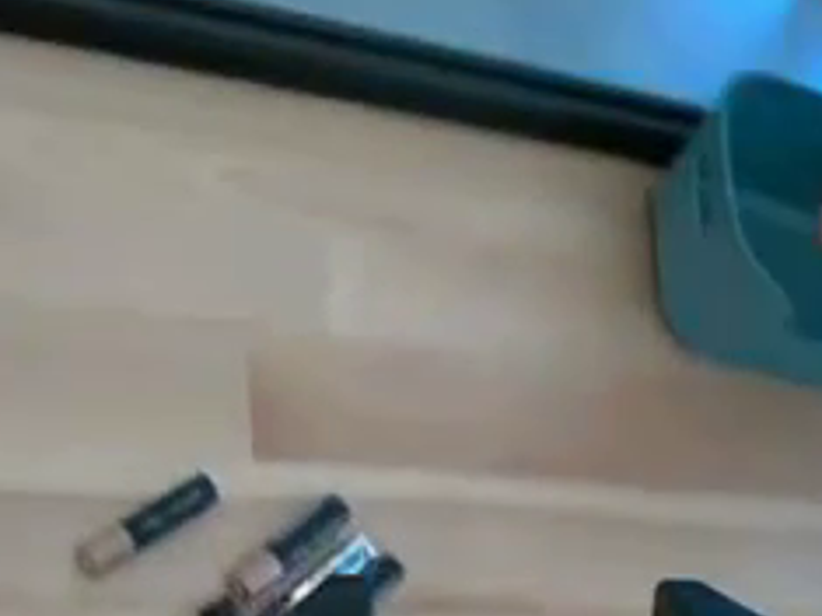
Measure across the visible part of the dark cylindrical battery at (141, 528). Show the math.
Actual span: about 4.3 cm
Edges: (79, 566), (211, 487)
Apparent span = sqrt((211 - 79)^2 + (566 - 487)^2) = 154 px
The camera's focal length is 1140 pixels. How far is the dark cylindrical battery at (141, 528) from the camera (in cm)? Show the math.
Distance from the camera = focal length * actual span / apparent span = 1140 * 4.3 / 154 = 31.8 cm
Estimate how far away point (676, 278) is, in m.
0.425
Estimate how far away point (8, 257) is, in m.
0.343
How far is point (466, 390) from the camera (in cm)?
39.1
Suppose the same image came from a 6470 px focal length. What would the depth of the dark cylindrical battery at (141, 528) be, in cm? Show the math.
Distance from the camera = focal length * actual span / apparent span = 6470 * 4.3 / 154 = 180.7 cm
